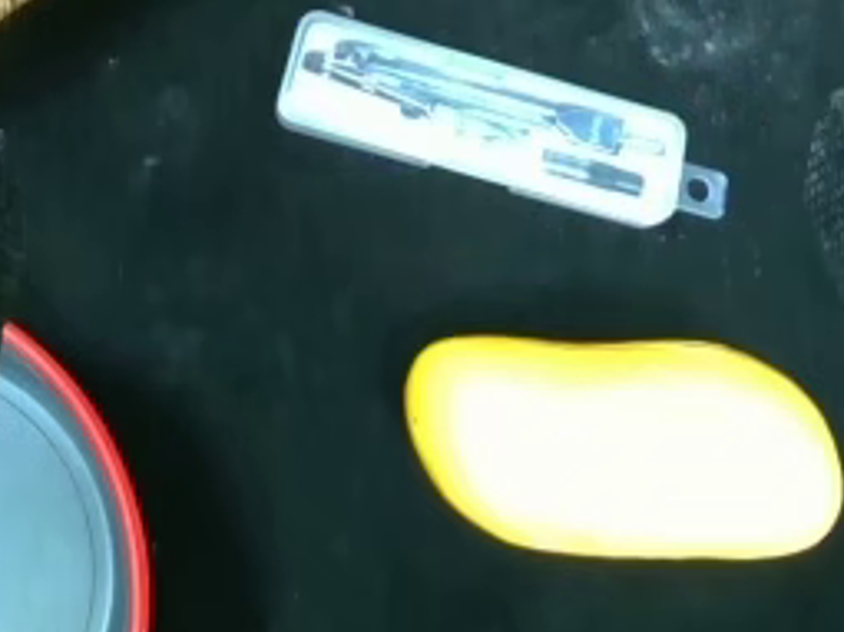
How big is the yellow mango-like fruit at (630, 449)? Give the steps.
Actual size ≈ 11.2 cm
Edges: (414, 445), (834, 453)
Size in the image = √((834 − 414)² + (453 − 445)²) = 420 px
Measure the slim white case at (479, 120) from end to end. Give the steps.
Actual size ≈ 14.4 cm
Edges: (290, 65), (722, 192)
Size in the image = √((722 − 290)² + (192 − 65)²) = 450 px
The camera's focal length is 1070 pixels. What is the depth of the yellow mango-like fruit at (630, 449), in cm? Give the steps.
Depth = focal length × actual size / size in the image = 1070 × 11.2 / 420 = 28.5 cm
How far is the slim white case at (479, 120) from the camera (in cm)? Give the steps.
Depth = focal length × actual size / size in the image = 1070 × 14.4 / 450 = 34.2 cm
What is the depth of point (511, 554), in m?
0.302
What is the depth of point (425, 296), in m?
0.319
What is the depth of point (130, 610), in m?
0.230
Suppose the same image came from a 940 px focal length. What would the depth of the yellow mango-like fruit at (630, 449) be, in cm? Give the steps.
Depth = focal length × actual size / size in the image = 940 × 11.2 / 420 = 25.1 cm
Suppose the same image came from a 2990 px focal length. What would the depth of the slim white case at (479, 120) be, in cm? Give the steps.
Depth = focal length × actual size / size in the image = 2990 × 14.4 / 450 = 95.7 cm
